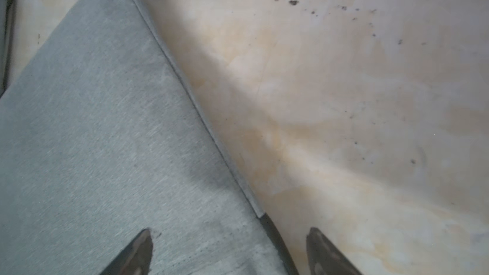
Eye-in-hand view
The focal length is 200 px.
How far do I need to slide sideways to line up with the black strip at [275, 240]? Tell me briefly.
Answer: It comes to 0.025 m right.
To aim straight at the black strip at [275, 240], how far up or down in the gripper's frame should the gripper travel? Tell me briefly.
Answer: It's 0.022 m down.
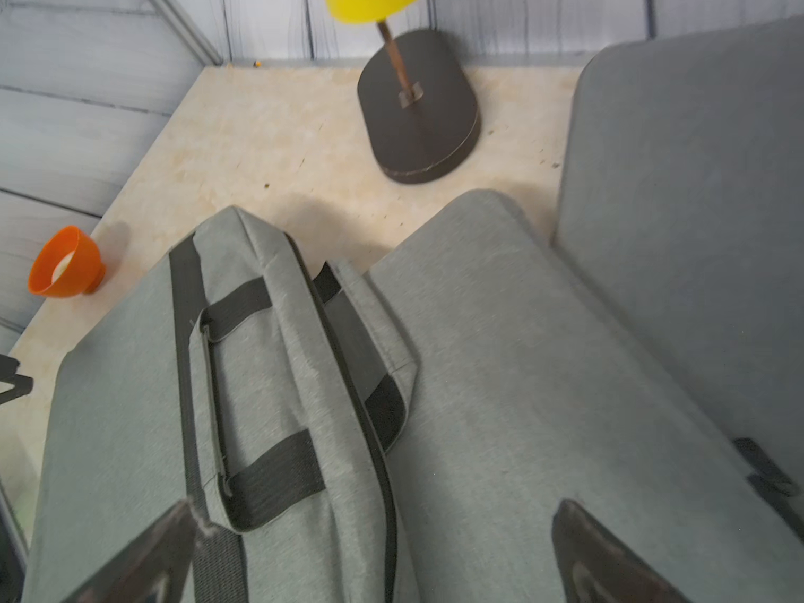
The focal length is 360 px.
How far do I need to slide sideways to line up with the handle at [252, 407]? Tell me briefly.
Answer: It comes to 0.085 m left.
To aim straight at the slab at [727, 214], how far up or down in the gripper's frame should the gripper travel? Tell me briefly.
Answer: It's 0.034 m up.
